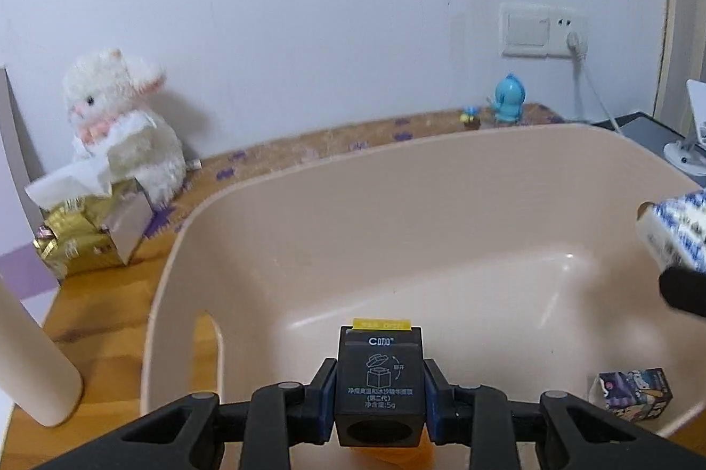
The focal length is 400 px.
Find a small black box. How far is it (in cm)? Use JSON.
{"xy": [380, 384], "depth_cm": 13.3}
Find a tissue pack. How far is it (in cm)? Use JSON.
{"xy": [705, 229], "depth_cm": 12.3}
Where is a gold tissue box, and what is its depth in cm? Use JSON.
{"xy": [86, 240], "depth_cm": 34.9}
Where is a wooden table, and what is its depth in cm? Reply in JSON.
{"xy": [97, 309], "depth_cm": 32.7}
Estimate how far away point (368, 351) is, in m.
0.14
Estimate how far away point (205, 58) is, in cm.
45.5
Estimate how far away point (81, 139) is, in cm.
37.7
